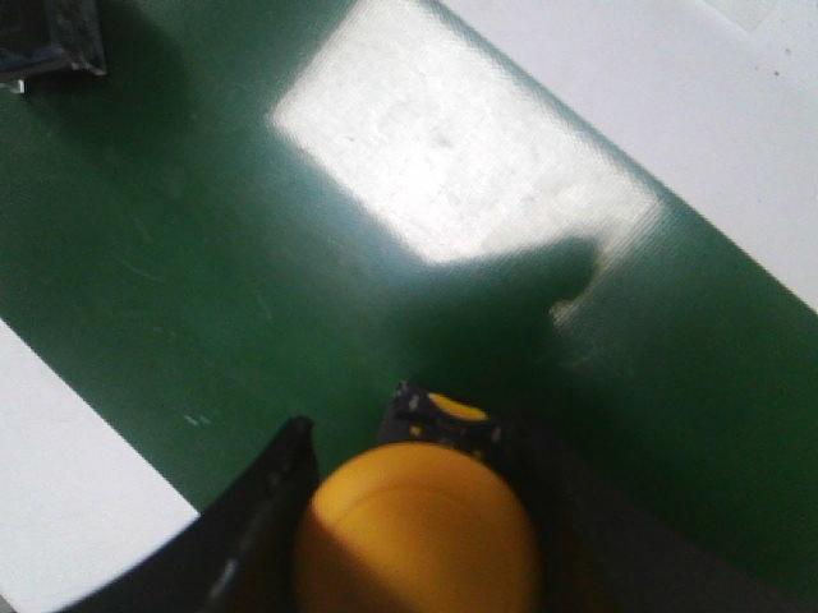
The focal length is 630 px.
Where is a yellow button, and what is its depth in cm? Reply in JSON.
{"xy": [413, 529], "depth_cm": 8.5}
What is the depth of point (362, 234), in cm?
17.2
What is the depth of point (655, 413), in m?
0.161
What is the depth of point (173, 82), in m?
0.179
